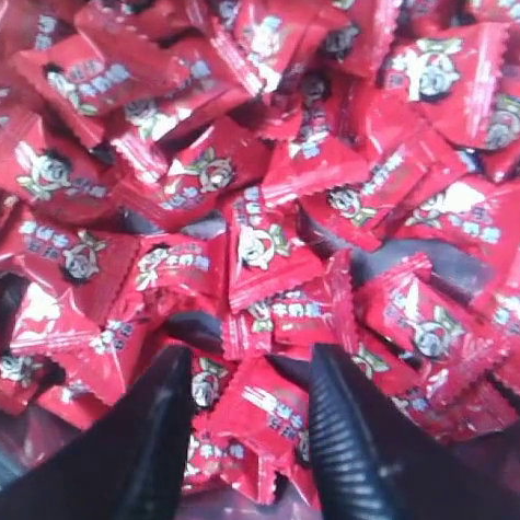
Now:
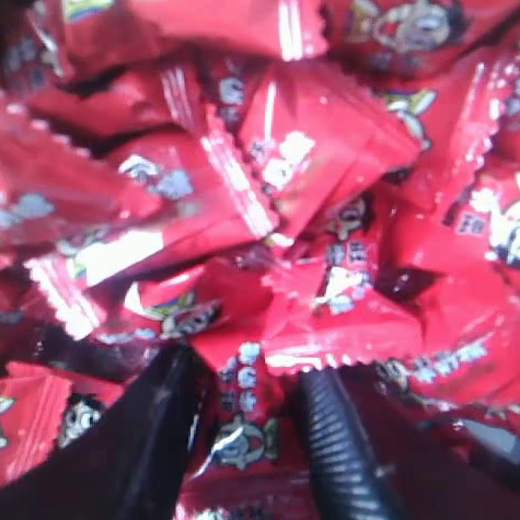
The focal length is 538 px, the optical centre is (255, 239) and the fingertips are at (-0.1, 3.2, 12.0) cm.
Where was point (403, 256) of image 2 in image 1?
[353, 119]
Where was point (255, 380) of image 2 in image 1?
[259, 209]
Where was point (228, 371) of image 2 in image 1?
[237, 204]
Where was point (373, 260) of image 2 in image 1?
[331, 121]
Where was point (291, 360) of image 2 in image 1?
[282, 195]
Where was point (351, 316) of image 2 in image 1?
[318, 159]
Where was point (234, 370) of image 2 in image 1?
[242, 203]
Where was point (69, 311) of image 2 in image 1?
[140, 166]
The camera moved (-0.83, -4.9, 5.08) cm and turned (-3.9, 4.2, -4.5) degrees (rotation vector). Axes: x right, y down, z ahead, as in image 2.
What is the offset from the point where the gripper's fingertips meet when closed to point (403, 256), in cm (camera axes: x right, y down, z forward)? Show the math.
Same point in image 1: (353, 119)
Lens distortion: small
Corrected for the turn = (353, 119) rotated by (3.9, -4.2, 4.5) degrees = (325, 88)
Parallax in y = 88 - 256 = -168 px
Pixels from centre = 88 - 239 = -151 px
Depth = (focal length * move down - pixels from centre * move ahead) / parallax = (538 * (-4.9) - (-151) * 5.08) / (-168) = (-2636.2 - (-767.08)) / (-168) = -1869.12 / (-168) = 11.1 cm
Right of the camera = (x - centre x) * depth / focal length = (403 - 255) * 11.1 / 538 = 3.1 cm
Down from the camera = (y - centre y) * depth / focal length = (256 - 239) * 11.1 / 538 = 0.4 cm
Offset = (right, down, depth) - fingertips = (3.1, 0.4, 11.1) - (-0.1, 3.2, 12.0) = (3.2, -2.8, -0.9) cm
Would the fingertips close on that exact spot? no
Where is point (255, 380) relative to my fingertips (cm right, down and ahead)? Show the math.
Same point in image 1: (259, 209)
Lens distortion: small
Corrected for the turn = (259, 209) rotated by (3.9, -4.2, 4.5) degrees = (223, 171)
Parallax in y = 171 - 380 = -209 px
Pixels from centre = 171 - 239 = -68 px
Depth = (focal length * move down - pixels from centre * move ahead) / parallax = (538 * (-4.9) - (-68) * 5.08) / (-209) = (-2636.2 - (-345.44)) / (-209) = -2290.76 / (-209) = 11.0 cm
Right of the camera = (x - centre x) * depth / focal length = (255 - 255) * 11.0 / 538 = 0.0 cm
Down from the camera = (y - centre y) * depth / focal length = (380 - 239) * 11.0 / 538 = 2.9 cm
Offset = (right, down, depth) - fingertips = (0.0, 2.9, 11.0) - (-0.1, 3.2, 12.0) = (0.1, -0.3, -1.0) cm
Would the fingertips close on that exact spot? yes
